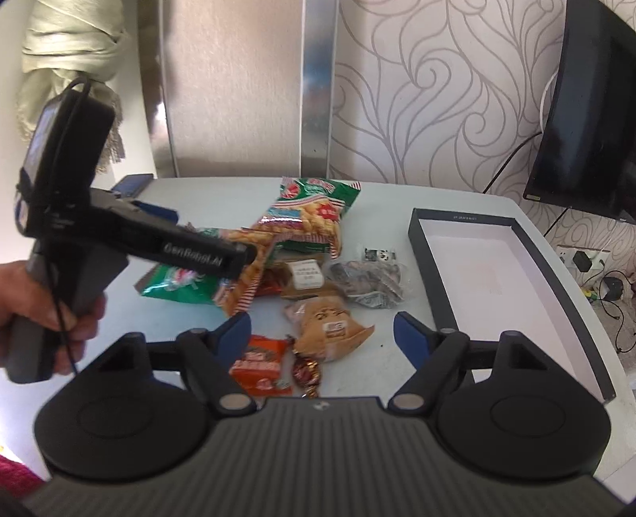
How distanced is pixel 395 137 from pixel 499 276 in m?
0.372

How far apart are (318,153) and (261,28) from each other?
10.60 inches

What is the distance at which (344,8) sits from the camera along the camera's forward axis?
0.417m

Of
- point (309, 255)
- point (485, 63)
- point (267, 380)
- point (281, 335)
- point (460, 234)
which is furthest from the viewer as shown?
point (485, 63)

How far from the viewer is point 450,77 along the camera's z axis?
0.486m

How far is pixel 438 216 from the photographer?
0.377m

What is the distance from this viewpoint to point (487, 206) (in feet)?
1.604

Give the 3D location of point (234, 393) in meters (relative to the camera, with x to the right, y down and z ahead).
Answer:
(-0.020, 0.033, 0.058)

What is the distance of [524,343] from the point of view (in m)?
0.071

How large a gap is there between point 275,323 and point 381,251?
0.488 feet

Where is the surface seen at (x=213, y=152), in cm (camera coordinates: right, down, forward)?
(-22.7, -18.8, 56.2)

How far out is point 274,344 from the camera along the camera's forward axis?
0.234 m

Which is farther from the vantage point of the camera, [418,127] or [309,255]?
[418,127]

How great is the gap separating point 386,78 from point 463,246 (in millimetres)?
357

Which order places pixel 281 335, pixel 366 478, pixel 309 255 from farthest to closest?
1. pixel 309 255
2. pixel 281 335
3. pixel 366 478

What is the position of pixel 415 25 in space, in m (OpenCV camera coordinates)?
(0.176, -0.416, 0.426)

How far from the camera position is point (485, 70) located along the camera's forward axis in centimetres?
46.4

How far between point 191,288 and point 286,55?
1.388 ft

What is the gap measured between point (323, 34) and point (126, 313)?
50.4cm

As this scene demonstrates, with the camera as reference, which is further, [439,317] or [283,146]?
[283,146]

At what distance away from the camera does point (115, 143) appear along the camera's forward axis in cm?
42.6

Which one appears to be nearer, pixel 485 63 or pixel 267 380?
pixel 267 380

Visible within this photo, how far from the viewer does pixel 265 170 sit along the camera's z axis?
0.584m
